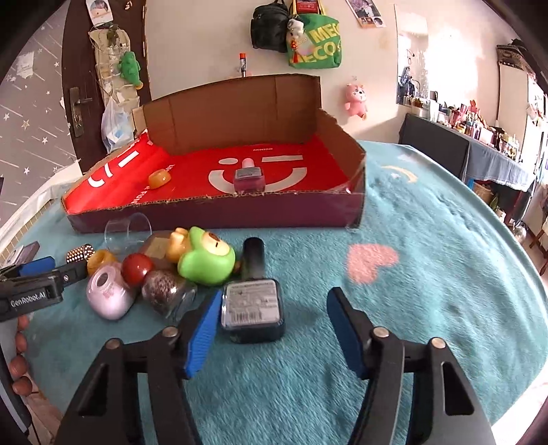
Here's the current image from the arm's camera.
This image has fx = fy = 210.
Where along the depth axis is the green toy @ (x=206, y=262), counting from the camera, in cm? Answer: 12.4
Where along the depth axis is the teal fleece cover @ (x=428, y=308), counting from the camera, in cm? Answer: 11.2
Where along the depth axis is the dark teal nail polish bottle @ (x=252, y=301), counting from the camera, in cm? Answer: 10.7
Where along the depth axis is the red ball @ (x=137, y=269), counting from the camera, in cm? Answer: 11.4
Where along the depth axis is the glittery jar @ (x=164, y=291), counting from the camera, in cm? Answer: 11.1
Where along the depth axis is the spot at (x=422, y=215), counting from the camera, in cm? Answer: 19.4
